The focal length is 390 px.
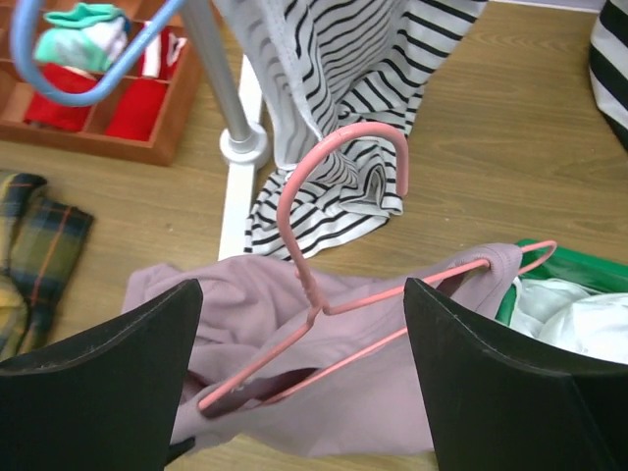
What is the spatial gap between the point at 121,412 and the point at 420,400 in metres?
0.31

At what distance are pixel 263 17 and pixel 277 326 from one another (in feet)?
1.01

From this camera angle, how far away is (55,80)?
0.45 m

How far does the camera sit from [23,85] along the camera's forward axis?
524 millimetres

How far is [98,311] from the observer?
1.434ft

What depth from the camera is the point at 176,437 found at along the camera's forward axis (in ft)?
0.65

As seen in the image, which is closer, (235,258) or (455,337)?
(455,337)

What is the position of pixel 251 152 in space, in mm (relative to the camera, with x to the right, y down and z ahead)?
(-76, -99, 448)

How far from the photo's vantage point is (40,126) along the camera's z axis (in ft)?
1.48

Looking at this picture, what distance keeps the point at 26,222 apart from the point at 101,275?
0.10 metres

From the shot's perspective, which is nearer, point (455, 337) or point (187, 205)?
point (455, 337)

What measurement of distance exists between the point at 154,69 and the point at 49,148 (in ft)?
0.60

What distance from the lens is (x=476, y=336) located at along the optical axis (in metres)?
0.09

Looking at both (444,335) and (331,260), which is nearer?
(444,335)

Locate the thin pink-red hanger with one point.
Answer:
[324,306]

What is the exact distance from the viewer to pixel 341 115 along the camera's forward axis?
439 mm

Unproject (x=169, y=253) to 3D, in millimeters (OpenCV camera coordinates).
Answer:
(-173, 19, 451)

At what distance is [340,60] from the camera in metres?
0.32
